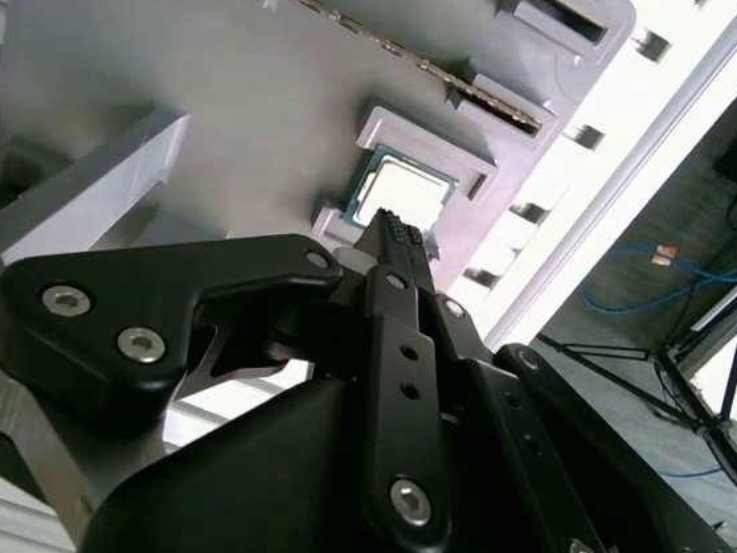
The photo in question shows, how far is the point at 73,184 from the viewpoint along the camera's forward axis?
0.147 meters

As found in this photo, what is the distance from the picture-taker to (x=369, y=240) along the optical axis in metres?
0.158

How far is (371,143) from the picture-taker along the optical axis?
0.212 meters

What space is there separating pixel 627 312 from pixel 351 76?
51.59 inches

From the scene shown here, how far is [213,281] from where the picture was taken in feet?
0.299

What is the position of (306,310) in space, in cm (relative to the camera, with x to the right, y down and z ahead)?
(-1.3, 0.7, 10.9)

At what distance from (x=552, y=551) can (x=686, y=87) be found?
0.216 m

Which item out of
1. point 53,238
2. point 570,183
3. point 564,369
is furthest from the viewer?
point 564,369

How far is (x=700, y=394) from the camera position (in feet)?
4.121

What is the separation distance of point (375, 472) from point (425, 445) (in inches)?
0.45

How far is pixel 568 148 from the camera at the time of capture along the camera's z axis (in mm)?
229

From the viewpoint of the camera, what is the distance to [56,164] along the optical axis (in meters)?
0.225

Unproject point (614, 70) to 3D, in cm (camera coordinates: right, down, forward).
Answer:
(9.9, -8.3, 21.2)

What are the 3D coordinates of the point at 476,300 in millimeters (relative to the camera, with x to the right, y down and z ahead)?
(56, 13, 272)

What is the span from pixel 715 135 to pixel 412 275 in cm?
120.9

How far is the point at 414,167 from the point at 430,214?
2.2cm

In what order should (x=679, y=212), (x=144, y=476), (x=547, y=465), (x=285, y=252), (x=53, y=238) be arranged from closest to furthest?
1. (x=144, y=476)
2. (x=547, y=465)
3. (x=285, y=252)
4. (x=53, y=238)
5. (x=679, y=212)

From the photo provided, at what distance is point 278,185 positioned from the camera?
234mm

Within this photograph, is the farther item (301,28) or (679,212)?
(679,212)

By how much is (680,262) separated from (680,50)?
1207 mm

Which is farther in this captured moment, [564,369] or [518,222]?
[564,369]

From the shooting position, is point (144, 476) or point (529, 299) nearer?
point (144, 476)

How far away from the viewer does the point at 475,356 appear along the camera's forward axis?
0.371 feet
